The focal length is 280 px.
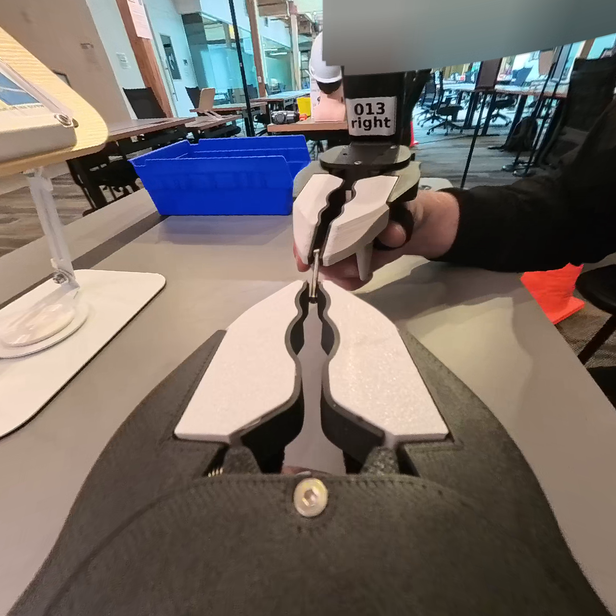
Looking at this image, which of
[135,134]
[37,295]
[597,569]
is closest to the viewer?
[597,569]

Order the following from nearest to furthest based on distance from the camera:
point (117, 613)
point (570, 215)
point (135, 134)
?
point (117, 613)
point (570, 215)
point (135, 134)

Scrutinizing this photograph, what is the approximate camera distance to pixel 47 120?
0.785ft

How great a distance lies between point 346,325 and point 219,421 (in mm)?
51

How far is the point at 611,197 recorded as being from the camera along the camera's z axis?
0.285 m

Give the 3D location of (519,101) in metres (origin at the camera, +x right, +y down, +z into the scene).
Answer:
(2.912, -2.842, 3.722)

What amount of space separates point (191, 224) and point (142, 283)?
7.89 inches

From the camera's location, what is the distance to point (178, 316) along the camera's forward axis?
0.306 m

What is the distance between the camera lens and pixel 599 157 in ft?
0.927

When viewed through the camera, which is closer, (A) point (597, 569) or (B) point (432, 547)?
(B) point (432, 547)

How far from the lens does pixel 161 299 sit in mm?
332

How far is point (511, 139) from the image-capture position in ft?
12.462

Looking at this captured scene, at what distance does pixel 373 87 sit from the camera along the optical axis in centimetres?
19.9

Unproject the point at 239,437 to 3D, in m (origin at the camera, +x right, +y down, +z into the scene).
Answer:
(-0.016, 0.029, 0.063)

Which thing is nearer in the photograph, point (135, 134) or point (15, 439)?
point (15, 439)

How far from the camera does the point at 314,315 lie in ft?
0.954

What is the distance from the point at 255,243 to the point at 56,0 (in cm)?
724.1

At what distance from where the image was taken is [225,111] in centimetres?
355.8

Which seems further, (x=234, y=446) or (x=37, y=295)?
(x=37, y=295)

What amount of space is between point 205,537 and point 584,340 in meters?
1.714

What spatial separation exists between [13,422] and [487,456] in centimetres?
30.9

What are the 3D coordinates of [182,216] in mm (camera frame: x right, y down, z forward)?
(-246, -179, 544)

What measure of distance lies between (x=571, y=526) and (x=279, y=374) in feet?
0.628
